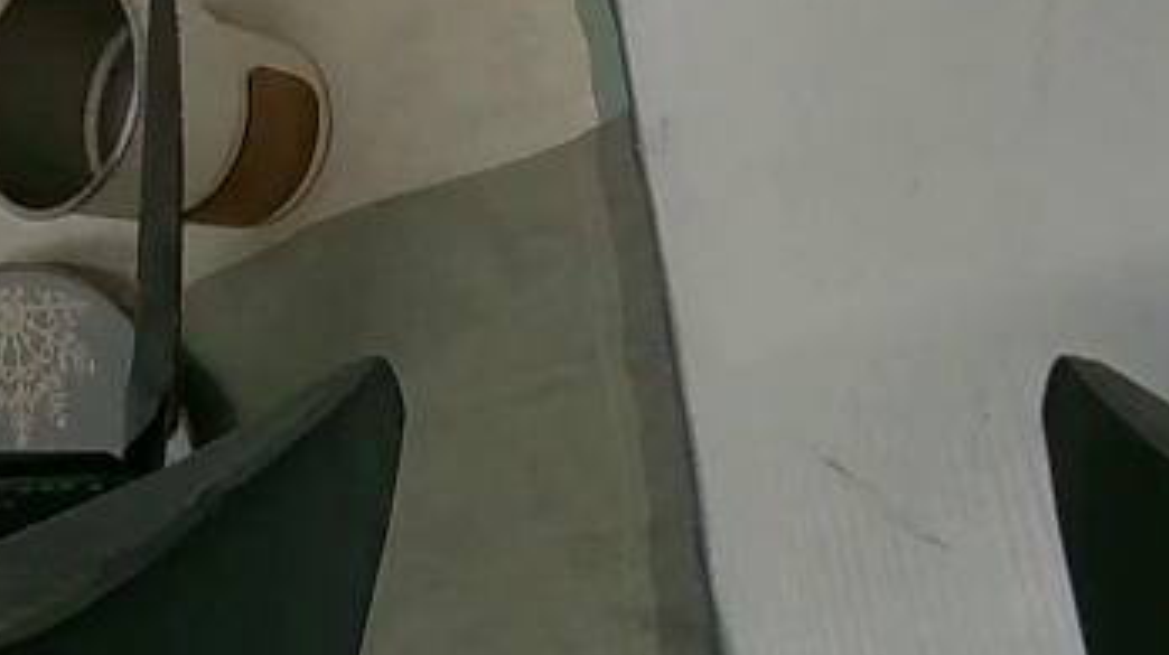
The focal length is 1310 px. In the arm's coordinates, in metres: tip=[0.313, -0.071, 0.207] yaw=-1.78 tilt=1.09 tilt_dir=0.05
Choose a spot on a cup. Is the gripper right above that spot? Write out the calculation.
Cup: pixel (58, 65)
Where the gripper would land: (1072, 420)
Error right in the image ≈ -0.303 m
Error up in the image ≈ 0.114 m
Image right, in the arm's axes = (cos(yaw), sin(yaw)) = (cos(-1.78), sin(-1.78)) = (-0.208, -0.978)
Image up, in the arm's axes = (-sin(yaw), cos(yaw)) = (0.978, -0.208)
Move = error right * image right + error up * image up = -0.303 * (-0.208, -0.978) + 0.114 * (0.978, -0.208) = (0.175, 0.273) m
New position = tip + move = (0.313, -0.071) + (0.175, 0.273) = (0.488, 0.202) m
Length of the move = sqrt(0.175^2 + 0.273^2) = 0.324 m
Lined up (within 0.02 m)? 0.324 >= 0.02, so no
